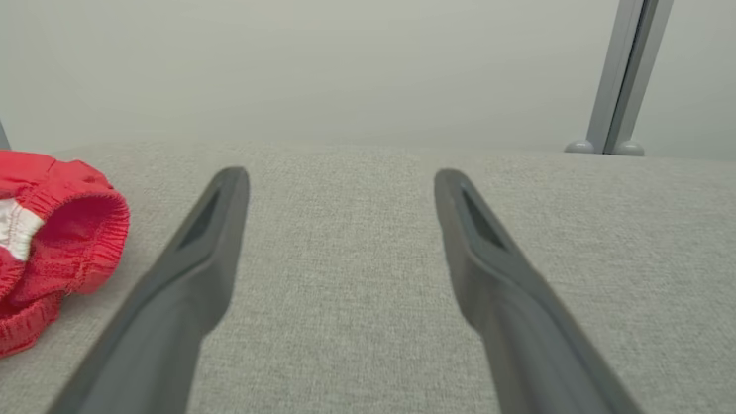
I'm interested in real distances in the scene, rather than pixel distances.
Distance (pixel x=119, y=392, pixel x=356, y=293) ... 0.203 m.
pixel x=651, y=71 behind pixel x=119, y=392 (depth) ... 0.576 m.
pixel x=120, y=62 depth from viewpoint ... 0.700 m.
Euclidean distance pixel x=120, y=62 to pixel x=509, y=162 ... 0.600 m.
closest to lens, pixel x=565, y=277 or pixel x=509, y=162 ... Pixel x=565, y=277.
pixel x=482, y=311 depth value ... 0.079 m.
distance camera to pixel x=356, y=293 ... 0.264 m.
direct distance pixel x=482, y=311–pixel x=651, y=71 ... 0.694 m.
